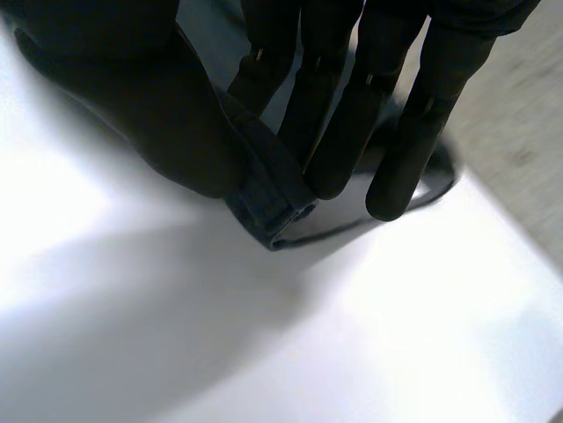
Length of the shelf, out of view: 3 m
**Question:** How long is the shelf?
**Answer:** The shelf is 3 m long.

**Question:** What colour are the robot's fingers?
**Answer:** The robot's fingers are black.

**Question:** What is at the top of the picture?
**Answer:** It is a robotic hand with several fingers.

**Question:** I want to know how far the table at pixel (369, 335) is from the camera.
**Answer:** around 7.5 inches

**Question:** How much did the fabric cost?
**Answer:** Can't tell from the photo.

